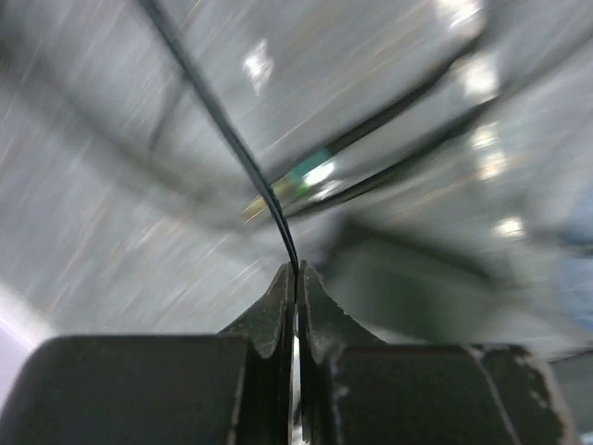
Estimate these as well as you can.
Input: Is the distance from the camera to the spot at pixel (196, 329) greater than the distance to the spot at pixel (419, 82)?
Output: yep
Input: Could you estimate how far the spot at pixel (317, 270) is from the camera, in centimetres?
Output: 23.5cm
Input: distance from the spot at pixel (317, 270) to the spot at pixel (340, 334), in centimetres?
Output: 15.7cm
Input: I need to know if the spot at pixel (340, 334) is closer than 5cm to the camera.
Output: nope
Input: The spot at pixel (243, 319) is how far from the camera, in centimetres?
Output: 8.8cm
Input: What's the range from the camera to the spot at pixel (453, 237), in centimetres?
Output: 22.0cm
